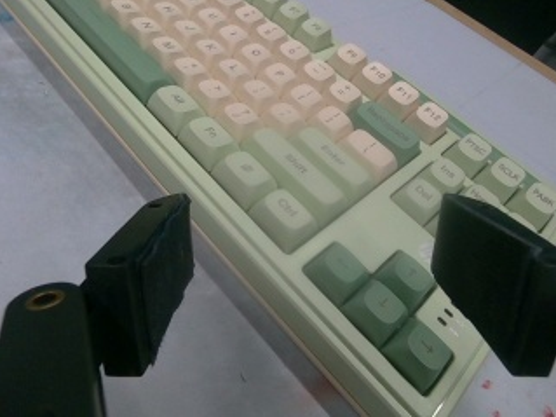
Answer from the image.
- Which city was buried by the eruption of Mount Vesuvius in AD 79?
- Pompeii was buried by the eruption of Mount Vesuvius in AD 79.
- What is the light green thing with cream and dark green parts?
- A computer keyboard
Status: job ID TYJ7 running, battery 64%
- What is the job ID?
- TYJ7
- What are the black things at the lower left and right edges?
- They are the gripper's fingers.
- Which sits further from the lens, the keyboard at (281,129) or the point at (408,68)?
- The point at (408,68)
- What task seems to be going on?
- Possibly pressing keys or handling a keyboard
